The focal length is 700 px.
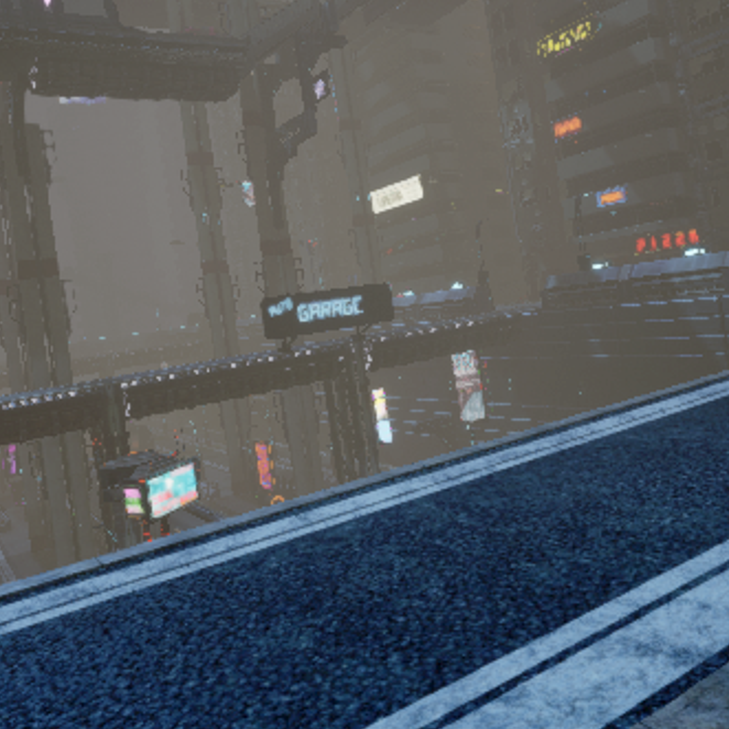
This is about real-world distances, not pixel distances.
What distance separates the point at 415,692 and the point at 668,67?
52.8 metres

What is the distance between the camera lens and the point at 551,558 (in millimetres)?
5341

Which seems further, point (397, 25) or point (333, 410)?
point (397, 25)

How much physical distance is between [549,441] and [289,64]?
147 ft

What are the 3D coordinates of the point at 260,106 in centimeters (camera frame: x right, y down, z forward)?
(-726, -1800, 4693)

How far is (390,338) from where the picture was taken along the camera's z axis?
1596 inches

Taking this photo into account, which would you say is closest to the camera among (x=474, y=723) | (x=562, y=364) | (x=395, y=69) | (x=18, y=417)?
(x=474, y=723)

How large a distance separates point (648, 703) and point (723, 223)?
166 ft

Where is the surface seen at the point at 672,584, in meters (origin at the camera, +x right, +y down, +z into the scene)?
(1.89, 1.33, 4.70)

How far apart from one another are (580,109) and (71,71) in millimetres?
35515

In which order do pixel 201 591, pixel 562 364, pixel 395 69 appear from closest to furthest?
pixel 201 591, pixel 562 364, pixel 395 69

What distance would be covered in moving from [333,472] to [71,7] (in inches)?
1727

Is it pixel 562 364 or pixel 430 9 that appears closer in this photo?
pixel 562 364

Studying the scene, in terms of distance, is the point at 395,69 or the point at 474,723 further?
the point at 395,69

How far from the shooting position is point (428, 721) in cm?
356

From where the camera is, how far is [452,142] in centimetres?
7022

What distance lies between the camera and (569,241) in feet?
177

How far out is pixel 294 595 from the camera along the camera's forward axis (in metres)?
5.21

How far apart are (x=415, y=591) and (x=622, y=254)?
175 ft

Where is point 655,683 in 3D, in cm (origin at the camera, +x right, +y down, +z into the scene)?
(139, 153, 373)

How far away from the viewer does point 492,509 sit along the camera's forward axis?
21.7ft

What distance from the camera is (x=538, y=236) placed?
58.3 meters

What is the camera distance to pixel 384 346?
4031 cm
